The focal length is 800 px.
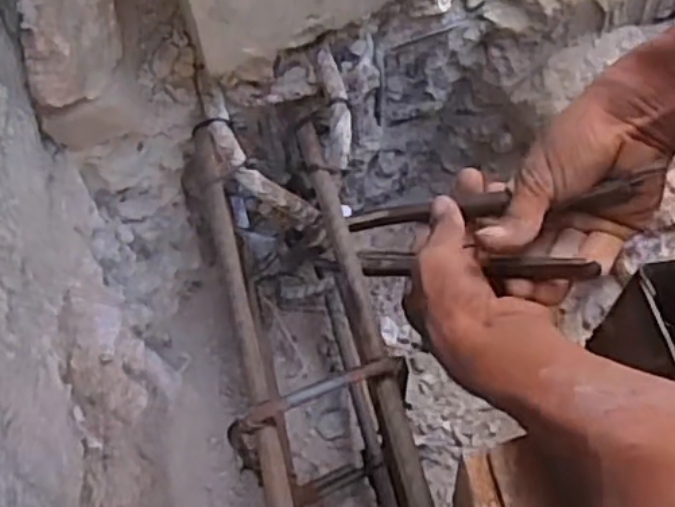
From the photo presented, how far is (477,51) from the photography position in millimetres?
614

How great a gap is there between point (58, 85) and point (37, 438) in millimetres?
208

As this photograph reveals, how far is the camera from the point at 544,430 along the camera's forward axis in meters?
0.34

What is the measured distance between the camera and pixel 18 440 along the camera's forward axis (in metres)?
0.36

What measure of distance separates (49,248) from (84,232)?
0.07 metres

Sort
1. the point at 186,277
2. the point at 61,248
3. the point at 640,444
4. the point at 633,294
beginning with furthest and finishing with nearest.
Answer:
1. the point at 186,277
2. the point at 61,248
3. the point at 633,294
4. the point at 640,444

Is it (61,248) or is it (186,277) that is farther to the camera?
(186,277)

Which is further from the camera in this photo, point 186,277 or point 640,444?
point 186,277

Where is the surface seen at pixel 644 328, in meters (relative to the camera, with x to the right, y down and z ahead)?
(0.169, 0.040, 0.445)

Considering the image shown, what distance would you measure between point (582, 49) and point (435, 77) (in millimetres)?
115

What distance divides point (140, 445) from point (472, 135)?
367 mm

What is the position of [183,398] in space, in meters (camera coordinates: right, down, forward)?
(-0.124, 0.115, 0.662)

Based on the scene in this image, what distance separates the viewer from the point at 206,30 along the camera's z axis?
453 millimetres

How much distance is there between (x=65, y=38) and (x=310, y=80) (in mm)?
162

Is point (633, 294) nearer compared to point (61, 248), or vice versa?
point (633, 294)

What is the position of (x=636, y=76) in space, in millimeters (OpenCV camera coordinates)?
(152, -90, 399)

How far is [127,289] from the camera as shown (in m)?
0.61

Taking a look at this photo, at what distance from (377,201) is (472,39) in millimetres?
186

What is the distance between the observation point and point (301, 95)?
1.776 feet

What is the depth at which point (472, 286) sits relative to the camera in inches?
16.39

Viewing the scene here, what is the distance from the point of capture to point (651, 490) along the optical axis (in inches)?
10.53

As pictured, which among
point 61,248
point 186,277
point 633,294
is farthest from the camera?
point 186,277

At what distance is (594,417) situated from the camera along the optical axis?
0.31 meters
